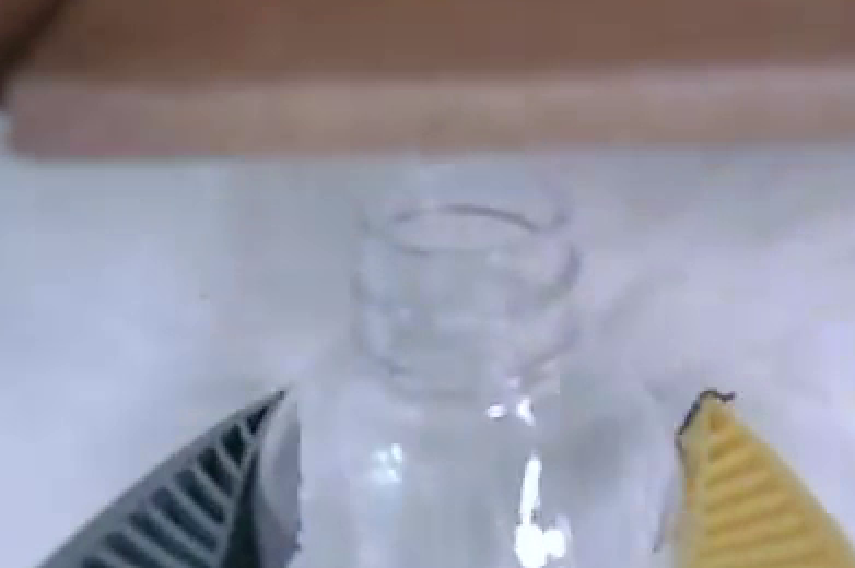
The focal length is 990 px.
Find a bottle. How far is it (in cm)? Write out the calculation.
Pixel: (396, 470)
Endpoints: (259, 479), (678, 479)
Apparent size = 678 − 259 = 419 px
True size ≈ 4.6 cm
Depth = focal length × true size / apparent size = 990 × 4.6 / 419 = 10.9 cm
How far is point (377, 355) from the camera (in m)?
0.116
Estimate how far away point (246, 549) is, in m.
0.105
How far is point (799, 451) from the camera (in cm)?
13.5
